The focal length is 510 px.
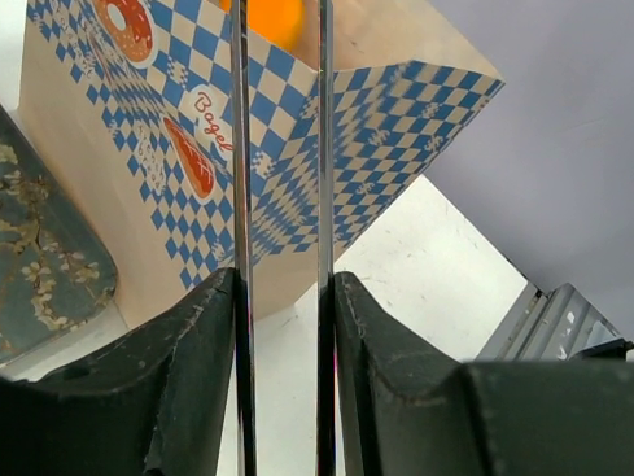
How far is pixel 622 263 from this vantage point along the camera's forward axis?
0.662 metres

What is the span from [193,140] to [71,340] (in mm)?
204

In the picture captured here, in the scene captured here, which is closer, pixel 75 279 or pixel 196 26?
pixel 196 26

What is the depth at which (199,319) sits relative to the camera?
10.5 cm

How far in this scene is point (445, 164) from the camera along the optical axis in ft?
2.445

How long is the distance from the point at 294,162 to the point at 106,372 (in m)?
0.175

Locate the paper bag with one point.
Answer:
(131, 156)

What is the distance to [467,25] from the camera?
654mm

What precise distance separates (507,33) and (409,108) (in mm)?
439

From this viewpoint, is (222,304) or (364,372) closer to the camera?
(364,372)

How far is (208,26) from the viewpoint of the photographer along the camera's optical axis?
0.681 feet

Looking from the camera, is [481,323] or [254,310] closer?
[254,310]

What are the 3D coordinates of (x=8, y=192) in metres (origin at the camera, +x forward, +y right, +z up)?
(0.402, -0.250, 0.037)

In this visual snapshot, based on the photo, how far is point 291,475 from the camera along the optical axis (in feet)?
1.277

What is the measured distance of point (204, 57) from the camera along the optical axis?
0.714 feet

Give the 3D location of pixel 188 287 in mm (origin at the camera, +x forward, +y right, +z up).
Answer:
(313, -79, -30)

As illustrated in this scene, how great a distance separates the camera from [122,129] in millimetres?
348

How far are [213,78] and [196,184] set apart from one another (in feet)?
0.254
